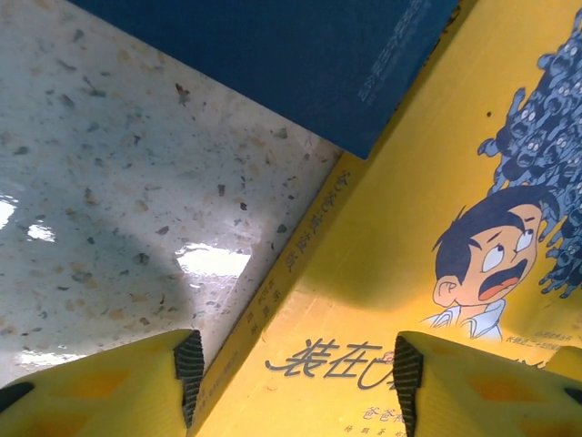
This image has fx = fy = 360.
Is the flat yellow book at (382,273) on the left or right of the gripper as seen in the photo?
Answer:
Right
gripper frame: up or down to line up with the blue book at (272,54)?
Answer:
Up
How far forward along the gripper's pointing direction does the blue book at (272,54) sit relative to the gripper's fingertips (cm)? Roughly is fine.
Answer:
1 cm
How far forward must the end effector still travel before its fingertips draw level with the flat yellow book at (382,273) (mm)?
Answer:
13 mm
